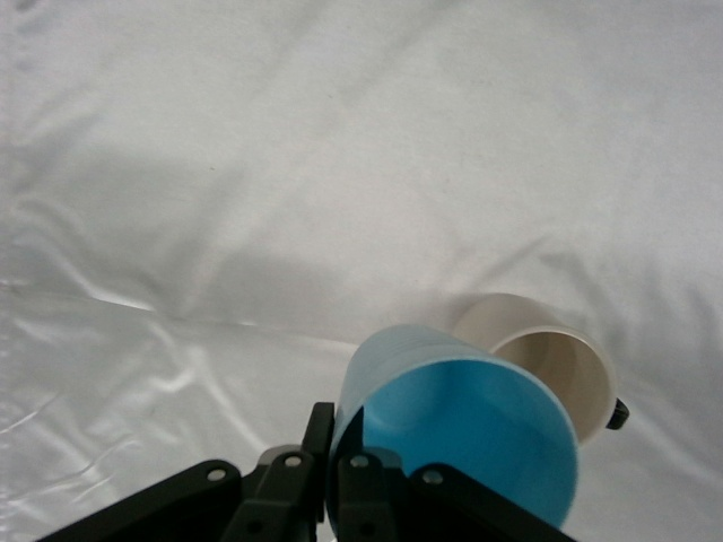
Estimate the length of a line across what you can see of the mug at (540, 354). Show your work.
True span ≈ 11.7 cm
Edges: (479, 302), (610, 415)
Span in the image = √((610 - 479)² + (415 - 302)²) = 173 px
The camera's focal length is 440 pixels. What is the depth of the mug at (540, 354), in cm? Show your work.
Depth = focal length · true span / span in the image = 440 · 11.7 / 173 = 29.8 cm
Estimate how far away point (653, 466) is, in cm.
37.5
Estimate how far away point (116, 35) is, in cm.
30.6
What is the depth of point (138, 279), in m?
0.346
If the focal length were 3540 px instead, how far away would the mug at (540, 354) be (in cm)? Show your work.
Depth = focal length · true span / span in the image = 3540 · 11.7 / 173 = 239.4 cm
